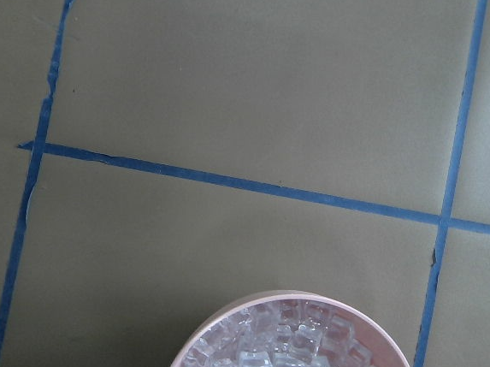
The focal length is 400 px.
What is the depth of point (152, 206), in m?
0.381
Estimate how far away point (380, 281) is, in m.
0.397
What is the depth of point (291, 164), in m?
0.391
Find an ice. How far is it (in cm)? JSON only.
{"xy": [306, 340], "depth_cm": 33.7}
